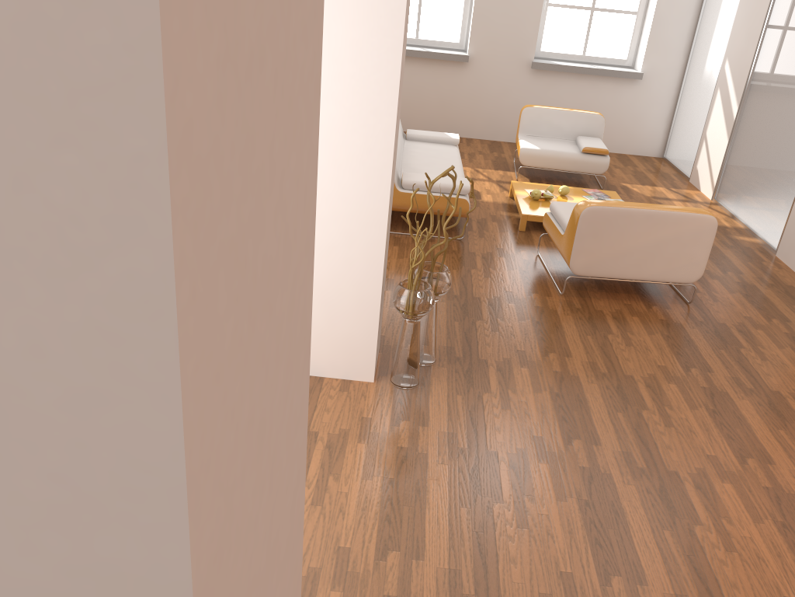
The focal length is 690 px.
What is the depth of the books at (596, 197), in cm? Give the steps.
Edge pixels: (583, 196), (610, 197)
Actual span ≈ 24.6 cm
Span in pixels = √((610 − 583)² + (197 − 196)²) = 27 px
Depth = focal length × actual span / span in pixels = 690 × 24.6 / 27 = 628.7 cm
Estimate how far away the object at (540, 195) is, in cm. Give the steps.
Edge pixels: (528, 194), (553, 194)
Actual span ≈ 22.1 cm
Span in pixels = 553 − 528 = 25 px
Depth = focal length × actual span / span in pixels = 690 × 22.1 / 25 = 610.0 cm
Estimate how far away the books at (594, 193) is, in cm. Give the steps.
Edge pixels: (582, 189), (610, 199)
Actual span ≈ 28.2 cm
Span in pixels = √((610 − 582)² + (199 − 189)²) = 30 px
Depth = focal length × actual span / span in pixels = 690 × 28.2 / 30 = 648.6 cm
